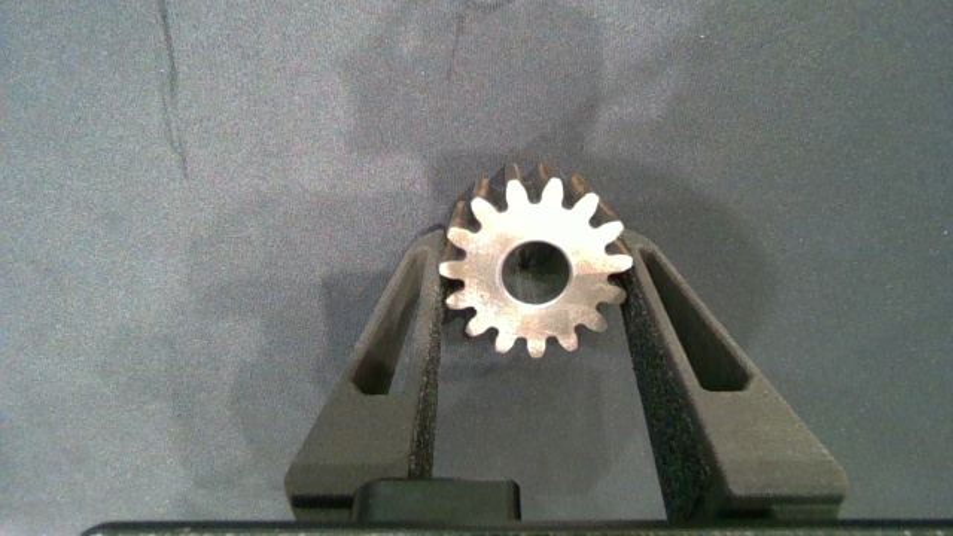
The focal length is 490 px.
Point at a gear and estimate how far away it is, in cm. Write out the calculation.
Pixel: (530, 230)
Edge pixels: (520, 336), (555, 178)
Apparent size = √((555 - 520)² + (336 - 178)²) = 162 px
Real size ≈ 3.5 cm
Distance = focal length × real size / apparent size = 490 × 3.5 / 162 = 10.6 cm
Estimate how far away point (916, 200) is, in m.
0.12
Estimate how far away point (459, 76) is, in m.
0.11
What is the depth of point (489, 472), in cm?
15.7
